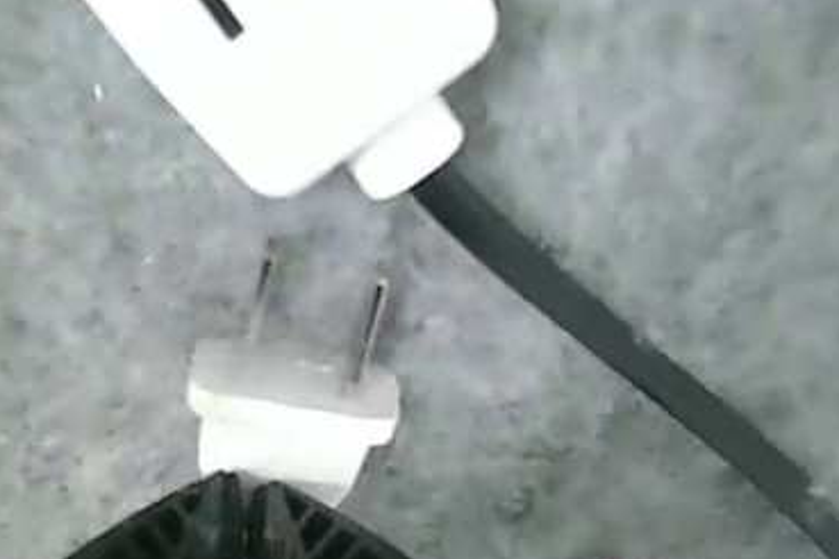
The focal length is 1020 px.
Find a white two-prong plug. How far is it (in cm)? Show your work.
Location: (292, 419)
Opposite edges: (194, 363), (398, 400)
Span in pixels = √((398 - 194)² + (400 - 363)²) = 207 px
Actual span ≈ 2.4 cm
Distance = focal length × actual span / span in pixels = 1020 × 2.4 / 207 = 11.8 cm
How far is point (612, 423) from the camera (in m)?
0.125
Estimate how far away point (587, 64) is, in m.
0.108
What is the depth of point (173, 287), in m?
0.115
